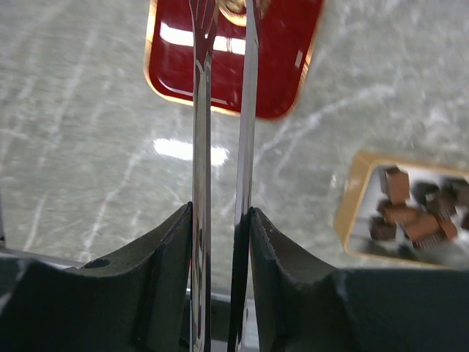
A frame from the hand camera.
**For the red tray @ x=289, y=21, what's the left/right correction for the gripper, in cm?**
That's 6.1cm to the right.

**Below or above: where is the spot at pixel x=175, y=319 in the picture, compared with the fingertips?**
The spot at pixel x=175, y=319 appears below the fingertips in the picture.

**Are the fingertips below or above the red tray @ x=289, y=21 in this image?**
In the image, the fingertips are below the red tray @ x=289, y=21.

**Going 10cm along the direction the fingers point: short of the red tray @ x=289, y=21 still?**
yep

